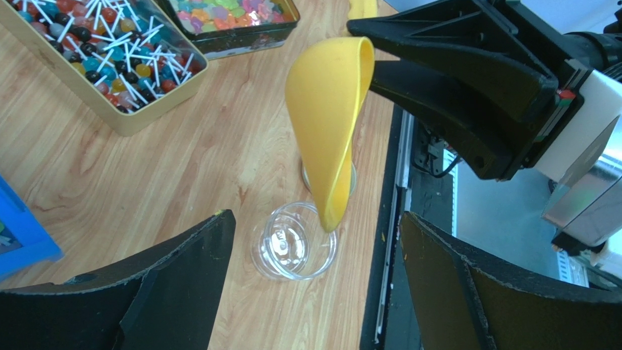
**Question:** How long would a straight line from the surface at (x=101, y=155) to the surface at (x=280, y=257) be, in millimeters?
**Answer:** About 219 millimeters, straight-line.

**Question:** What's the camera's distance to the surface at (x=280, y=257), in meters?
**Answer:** The camera is 0.388 meters from the surface at (x=280, y=257).

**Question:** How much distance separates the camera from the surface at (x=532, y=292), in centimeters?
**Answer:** Roughly 6.1 centimeters from the viewpoint.

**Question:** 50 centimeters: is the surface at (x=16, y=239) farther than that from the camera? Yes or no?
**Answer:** No.

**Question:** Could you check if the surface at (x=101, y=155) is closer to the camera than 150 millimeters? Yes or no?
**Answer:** No.

